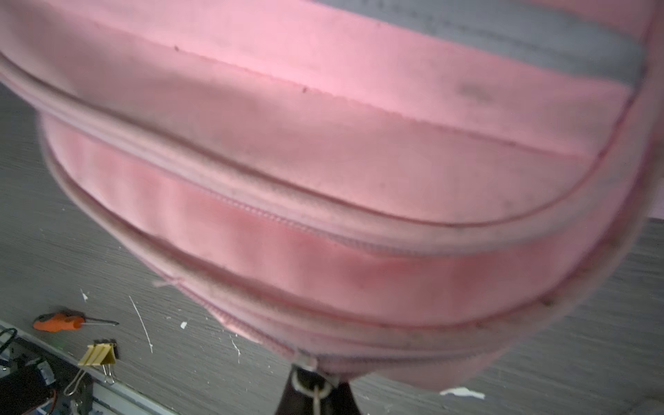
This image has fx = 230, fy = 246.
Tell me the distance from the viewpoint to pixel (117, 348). I'd estimate 0.339 metres.
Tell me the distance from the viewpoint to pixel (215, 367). I'd estimate 0.284 metres.
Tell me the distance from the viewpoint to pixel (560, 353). I'd estimate 0.175 metres.
